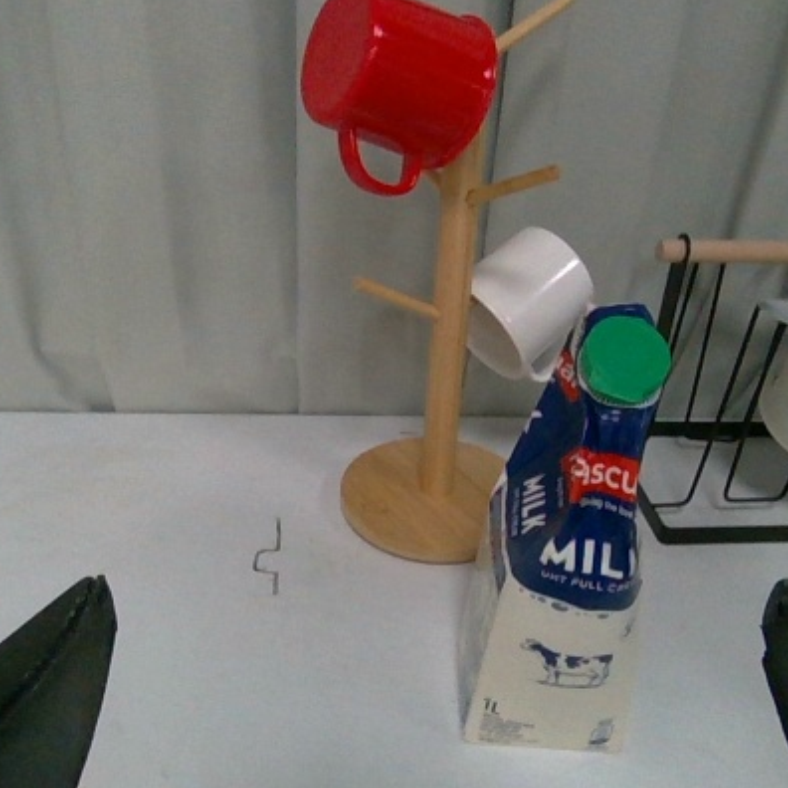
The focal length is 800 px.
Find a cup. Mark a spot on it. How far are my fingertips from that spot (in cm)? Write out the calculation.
Where the fingertips would meet: at (421, 586), depth ~ 10.2 cm
Cup: at (398, 72), depth ~ 34.2 cm
Forward = object depth - fingertip depth = 34.2 - 10.2 = 24.0 cm
Right of the fingertips ~ 1.1 cm
Down from the fingertips ~ -17.1 cm
Total distance = sqrt(forward**2 + right**2 + down**2) = sqrt(24.0**2 + 1.1**2 + (-17.1)**2) = 29.5 cm
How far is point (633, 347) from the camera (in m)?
0.272
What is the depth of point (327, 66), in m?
0.360
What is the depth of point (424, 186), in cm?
48.9
